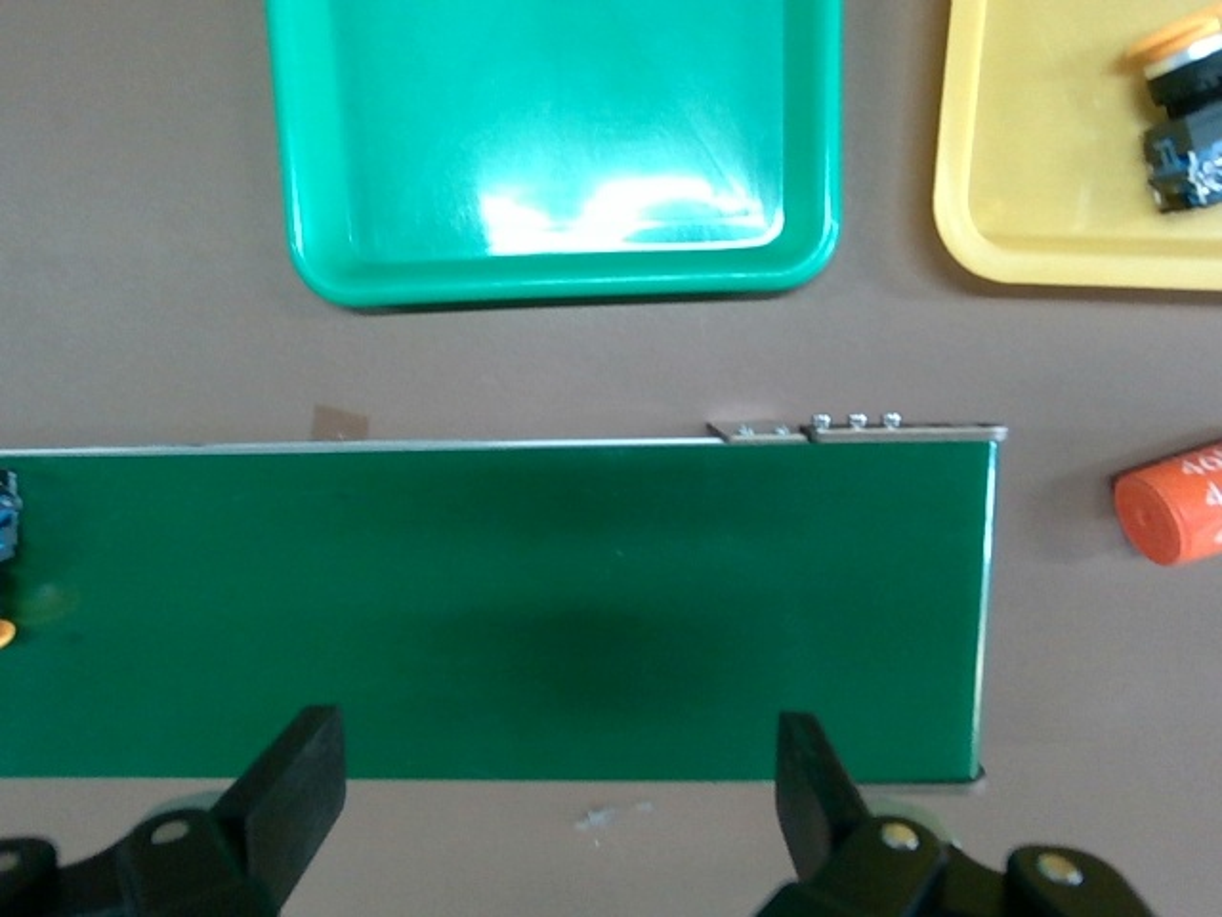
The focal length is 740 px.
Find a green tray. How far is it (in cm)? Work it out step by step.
Location: (482, 148)
Edge pixels: (281, 152), (839, 152)
Apparent size = 839 − 281 = 558 px
Physical size ≈ 25.2 cm
Distance from the camera = focal length × physical size / apparent size = 740 × 25.2 / 558 = 33.4 cm
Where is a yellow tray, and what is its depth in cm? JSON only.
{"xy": [1041, 199], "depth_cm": 34.4}
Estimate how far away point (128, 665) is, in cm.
32.7
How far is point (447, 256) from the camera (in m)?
0.361
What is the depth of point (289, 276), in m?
0.368
